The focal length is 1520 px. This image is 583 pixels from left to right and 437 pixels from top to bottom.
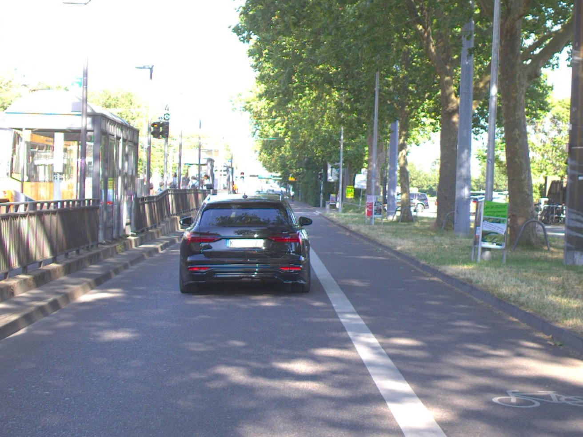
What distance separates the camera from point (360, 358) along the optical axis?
13.5 metres

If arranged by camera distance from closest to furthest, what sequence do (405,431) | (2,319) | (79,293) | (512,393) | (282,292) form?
(405,431) < (512,393) < (2,319) < (79,293) < (282,292)

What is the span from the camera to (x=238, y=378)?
12.1 m

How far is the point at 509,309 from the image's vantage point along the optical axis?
18819mm

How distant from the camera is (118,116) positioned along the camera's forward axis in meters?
30.0

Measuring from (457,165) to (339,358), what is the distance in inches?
1535

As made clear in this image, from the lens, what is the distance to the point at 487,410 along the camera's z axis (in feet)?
34.2

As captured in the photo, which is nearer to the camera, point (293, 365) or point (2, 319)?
point (293, 365)

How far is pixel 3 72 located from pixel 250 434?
31.8 feet

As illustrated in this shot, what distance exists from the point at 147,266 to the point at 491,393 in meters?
17.8

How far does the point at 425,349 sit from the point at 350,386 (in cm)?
299

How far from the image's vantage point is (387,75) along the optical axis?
64.8 metres

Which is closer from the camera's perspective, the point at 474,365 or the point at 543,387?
the point at 543,387

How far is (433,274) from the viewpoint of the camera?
2660 centimetres

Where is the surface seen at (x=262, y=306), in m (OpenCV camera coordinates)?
(-0.37, 1.12, 19.51)

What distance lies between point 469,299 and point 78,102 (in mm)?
11144

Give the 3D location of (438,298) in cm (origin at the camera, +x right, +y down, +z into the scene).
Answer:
(201, 109, 2083)

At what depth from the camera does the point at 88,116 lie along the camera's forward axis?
2922 cm

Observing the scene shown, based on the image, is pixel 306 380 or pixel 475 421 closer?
pixel 475 421

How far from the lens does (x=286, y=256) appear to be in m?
20.7

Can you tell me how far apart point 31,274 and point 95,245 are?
22.8 feet

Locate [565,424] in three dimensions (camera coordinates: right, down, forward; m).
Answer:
(1.77, 1.33, 9.90)

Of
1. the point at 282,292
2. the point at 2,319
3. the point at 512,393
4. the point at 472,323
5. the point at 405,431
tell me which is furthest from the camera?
the point at 282,292
